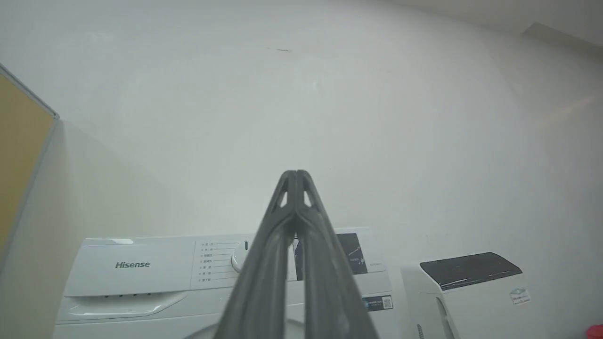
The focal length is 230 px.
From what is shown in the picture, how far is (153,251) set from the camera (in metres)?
0.427

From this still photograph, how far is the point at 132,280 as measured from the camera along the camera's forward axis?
40.0cm

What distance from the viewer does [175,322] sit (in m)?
0.379

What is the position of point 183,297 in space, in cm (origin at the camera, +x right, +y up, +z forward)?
(-20.4, -23.7, 40.1)

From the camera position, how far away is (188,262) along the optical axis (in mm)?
431

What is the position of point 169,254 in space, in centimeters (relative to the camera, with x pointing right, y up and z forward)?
(-24.4, -17.2, 43.1)

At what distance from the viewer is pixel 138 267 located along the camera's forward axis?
41.2 cm

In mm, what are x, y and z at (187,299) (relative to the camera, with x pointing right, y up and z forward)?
(-196, -240, 401)

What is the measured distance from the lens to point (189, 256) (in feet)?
1.432

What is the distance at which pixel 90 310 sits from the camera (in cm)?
36.2

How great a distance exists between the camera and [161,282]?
407mm

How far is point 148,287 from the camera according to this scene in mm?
399
